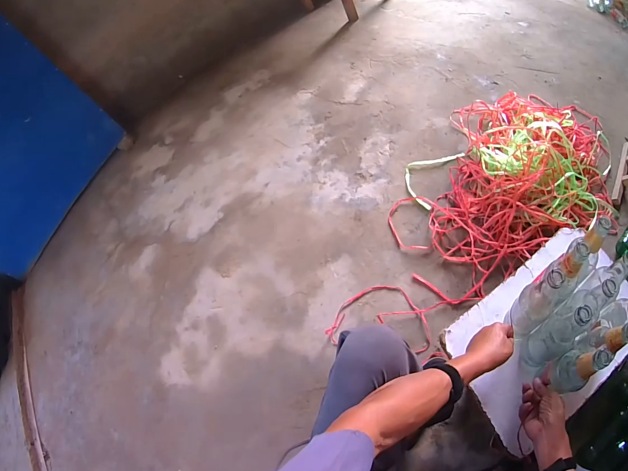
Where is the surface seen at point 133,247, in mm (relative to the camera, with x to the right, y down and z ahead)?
(-758, 45, 1312)

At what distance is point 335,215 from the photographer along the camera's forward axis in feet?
3.606

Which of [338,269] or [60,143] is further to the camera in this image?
[60,143]

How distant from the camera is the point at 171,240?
1.264 m

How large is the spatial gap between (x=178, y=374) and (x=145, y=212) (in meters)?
0.742

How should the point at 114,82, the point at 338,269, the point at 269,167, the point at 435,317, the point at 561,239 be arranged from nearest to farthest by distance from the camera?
1. the point at 561,239
2. the point at 435,317
3. the point at 338,269
4. the point at 269,167
5. the point at 114,82

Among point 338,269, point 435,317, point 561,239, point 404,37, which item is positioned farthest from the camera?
point 404,37

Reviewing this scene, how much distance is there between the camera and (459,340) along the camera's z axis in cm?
62.8

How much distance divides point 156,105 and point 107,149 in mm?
409

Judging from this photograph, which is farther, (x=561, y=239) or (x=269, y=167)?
(x=269, y=167)

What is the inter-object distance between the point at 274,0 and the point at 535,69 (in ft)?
4.717

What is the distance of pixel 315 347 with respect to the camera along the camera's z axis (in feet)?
3.019

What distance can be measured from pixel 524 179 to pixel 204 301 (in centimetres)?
107.8

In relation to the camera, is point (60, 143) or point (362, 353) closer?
point (362, 353)

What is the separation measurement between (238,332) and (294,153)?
689 mm

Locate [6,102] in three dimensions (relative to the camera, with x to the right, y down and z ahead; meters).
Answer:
(-1.487, -0.702, 1.088)

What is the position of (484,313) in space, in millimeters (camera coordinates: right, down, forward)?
(359, 156, 639)

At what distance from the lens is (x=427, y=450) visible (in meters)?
0.719

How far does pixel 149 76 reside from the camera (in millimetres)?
1675

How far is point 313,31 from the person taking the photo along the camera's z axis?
64.61 inches

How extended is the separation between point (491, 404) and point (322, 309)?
21.57 inches

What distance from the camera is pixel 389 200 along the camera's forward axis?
1.063 m

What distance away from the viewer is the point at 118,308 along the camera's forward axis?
1.178 m
